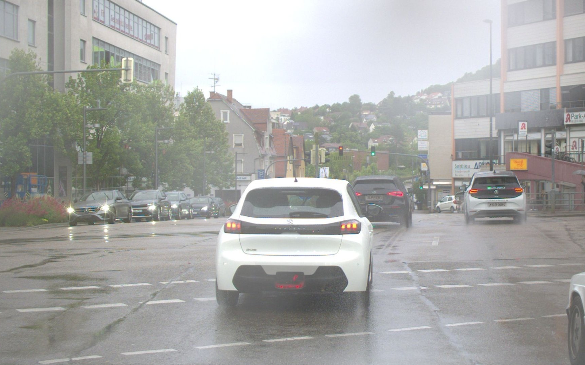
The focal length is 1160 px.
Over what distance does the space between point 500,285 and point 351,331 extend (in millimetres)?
4778

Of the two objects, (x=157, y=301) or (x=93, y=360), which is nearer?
(x=93, y=360)

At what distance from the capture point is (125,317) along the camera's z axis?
1211cm

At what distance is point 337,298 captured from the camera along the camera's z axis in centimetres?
1184

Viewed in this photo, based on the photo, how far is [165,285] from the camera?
49.9 feet

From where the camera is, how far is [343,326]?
11.6m

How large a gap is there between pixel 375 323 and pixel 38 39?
65837 mm

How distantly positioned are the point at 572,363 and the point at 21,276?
383 inches

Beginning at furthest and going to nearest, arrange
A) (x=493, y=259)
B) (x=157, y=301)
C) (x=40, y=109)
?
1. (x=40, y=109)
2. (x=493, y=259)
3. (x=157, y=301)

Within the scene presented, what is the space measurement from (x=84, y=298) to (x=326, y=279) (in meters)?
3.39

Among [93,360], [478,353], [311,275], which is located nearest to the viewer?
[93,360]

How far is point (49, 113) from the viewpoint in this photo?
6084 centimetres

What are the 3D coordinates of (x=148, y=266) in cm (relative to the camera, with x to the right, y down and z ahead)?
(-228, 132, 1832)

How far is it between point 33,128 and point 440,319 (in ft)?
170

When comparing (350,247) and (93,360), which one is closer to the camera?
(93,360)

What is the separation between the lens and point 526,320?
12.2 meters

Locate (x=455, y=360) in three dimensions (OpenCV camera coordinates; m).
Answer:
(1.33, 1.46, 9.50)

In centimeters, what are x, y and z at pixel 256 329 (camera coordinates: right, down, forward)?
(-36, 147, 1165)

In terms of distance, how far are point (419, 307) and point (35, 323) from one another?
4.20m

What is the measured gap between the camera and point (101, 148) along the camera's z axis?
3047 inches

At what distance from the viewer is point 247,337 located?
11.7 m

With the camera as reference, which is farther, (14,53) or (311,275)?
(14,53)

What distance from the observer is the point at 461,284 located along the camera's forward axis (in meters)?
15.7
